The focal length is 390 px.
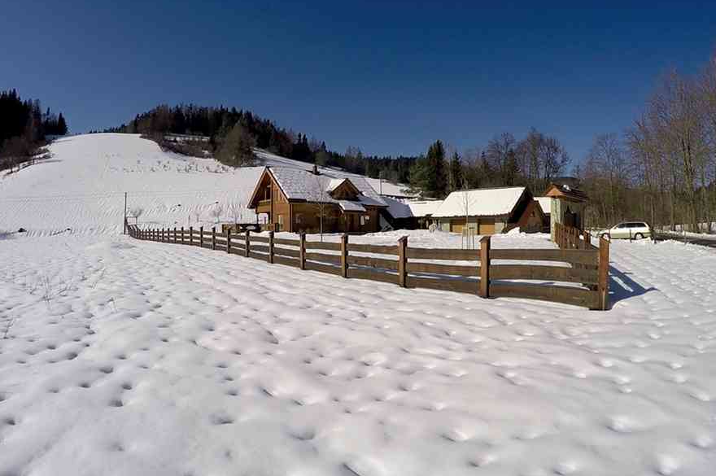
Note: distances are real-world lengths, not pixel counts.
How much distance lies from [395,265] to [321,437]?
5.59m

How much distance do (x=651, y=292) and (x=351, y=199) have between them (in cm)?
3391

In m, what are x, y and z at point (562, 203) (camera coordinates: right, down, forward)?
(12.17, -2.09, 23.29)

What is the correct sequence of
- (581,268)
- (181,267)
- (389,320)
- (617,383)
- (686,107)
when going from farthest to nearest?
(686,107) > (181,267) > (581,268) > (389,320) > (617,383)

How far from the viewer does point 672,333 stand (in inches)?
192

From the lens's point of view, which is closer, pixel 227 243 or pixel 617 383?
pixel 617 383

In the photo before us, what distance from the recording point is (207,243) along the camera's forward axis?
19.9m

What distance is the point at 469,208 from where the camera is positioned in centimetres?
3709

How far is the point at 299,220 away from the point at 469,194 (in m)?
16.6

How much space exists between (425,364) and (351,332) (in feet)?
4.15

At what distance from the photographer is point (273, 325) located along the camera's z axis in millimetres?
5415

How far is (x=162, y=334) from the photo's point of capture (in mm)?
4940

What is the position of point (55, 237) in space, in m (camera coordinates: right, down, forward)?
(-28.73, -0.08, 37.36)

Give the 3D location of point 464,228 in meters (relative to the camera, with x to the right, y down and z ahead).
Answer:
(10.01, -0.92, 36.68)

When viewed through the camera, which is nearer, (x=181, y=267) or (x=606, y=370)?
(x=606, y=370)

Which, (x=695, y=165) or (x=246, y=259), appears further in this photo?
(x=695, y=165)

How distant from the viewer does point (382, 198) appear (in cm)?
4607

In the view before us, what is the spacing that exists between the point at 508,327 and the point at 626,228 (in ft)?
102

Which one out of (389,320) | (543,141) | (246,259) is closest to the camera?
(389,320)

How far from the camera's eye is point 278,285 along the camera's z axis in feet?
27.6

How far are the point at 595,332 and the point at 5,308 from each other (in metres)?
8.60

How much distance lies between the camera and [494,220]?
118ft

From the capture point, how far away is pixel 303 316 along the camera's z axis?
583 centimetres
